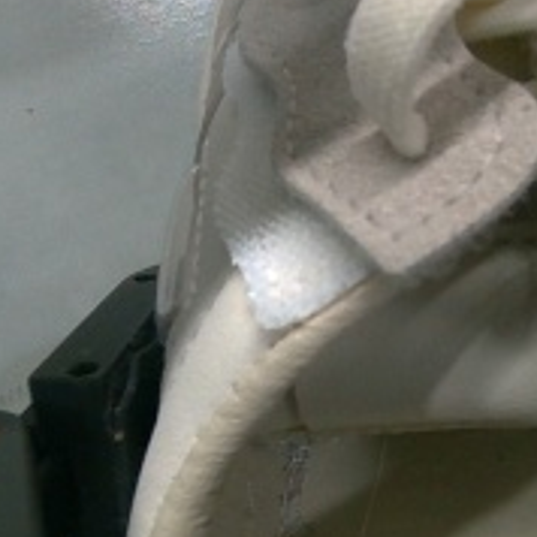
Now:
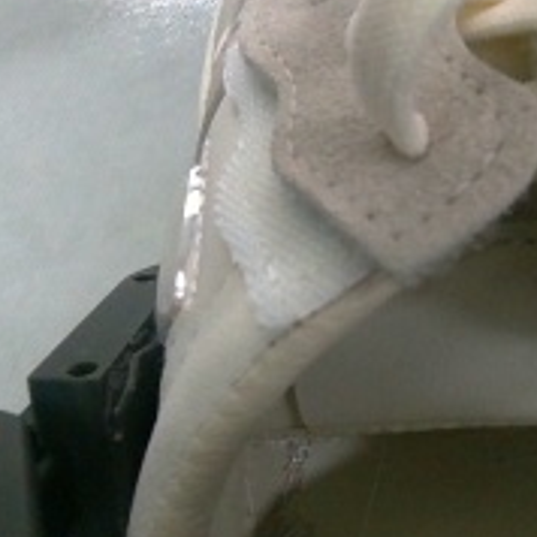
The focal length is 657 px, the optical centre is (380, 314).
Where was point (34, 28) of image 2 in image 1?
[117, 17]
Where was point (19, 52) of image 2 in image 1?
[107, 36]
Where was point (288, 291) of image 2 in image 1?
moved
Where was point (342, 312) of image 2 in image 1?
moved
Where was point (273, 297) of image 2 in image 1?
moved
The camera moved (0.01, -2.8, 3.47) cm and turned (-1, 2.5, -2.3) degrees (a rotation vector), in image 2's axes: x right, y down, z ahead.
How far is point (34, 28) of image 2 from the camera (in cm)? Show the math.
In image 1: (117, 17)
Lens distortion: small
Without the rotation = (117, 17) rotated by (1, -2.5, 2.3) degrees = (94, -14)
Disparity in x = 94 - 34 = 60 px
Pixels from centre = 94 - 380 = -286 px
Depth = (focal length · move right - pixels from centre · move ahead) / disparity = (657 · 0.01 - (-286) · 3.47) / 60 = (6.57 - (-992.42)) / 60 = 998.99 / 60 = 16.6 cm
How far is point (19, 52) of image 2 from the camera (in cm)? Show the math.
In image 1: (107, 36)
Lens distortion: small
Without the rotation = (107, 36) rotated by (1, -2.5, 2.3) degrees = (82, 5)
Disparity in x = 82 - 19 = 63 px
Pixels from centre = 82 - 380 = -298 px
Depth = (focal length · move right - pixels from centre · move ahead) / disparity = (657 · 0.01 - (-298) · 3.47) / 63 = (6.57 - (-1034.06)) / 63 = 1040.63 / 63 = 16.5 cm
